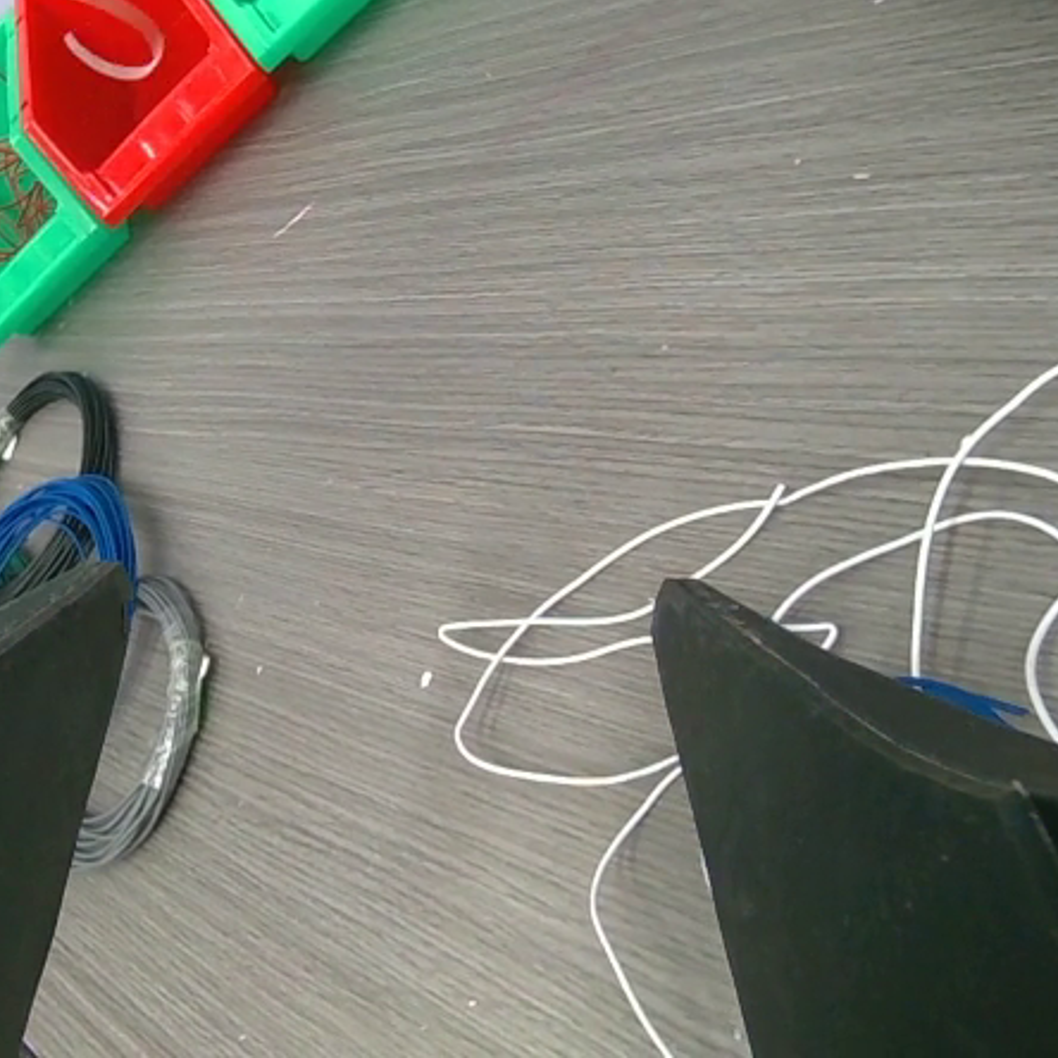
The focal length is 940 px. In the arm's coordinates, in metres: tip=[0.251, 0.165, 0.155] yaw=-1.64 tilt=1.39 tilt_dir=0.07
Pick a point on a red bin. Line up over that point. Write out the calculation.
Red bin: at (127, 141)
Going straight down, the gripper lands at: (712, 742)
Offset right in the picture ~ -0.237 m
Offset up in the picture ~ 0.320 m
Picture right, in the arm's axes = (cos(yaw), sin(yaw)) = (cos(-1.64), sin(-1.64)) = (-0.069, -0.998)
Picture up, in the arm's axes = (-sin(yaw), cos(yaw)) = (0.998, -0.069)
Move = offset right * picture right + offset up * picture up = -0.237 * (-0.069, -0.998) + 0.320 * (0.998, -0.069) = (0.336, 0.214) m
Goal = tip + move = (0.251, 0.165) + (0.336, 0.214) = (0.587, 0.379) m
Distance to move = sqrt(0.336**2 + 0.214**2) = 0.398 m
Lined up before the move (within 0.02 m)? 0.398 >= 0.02, so no
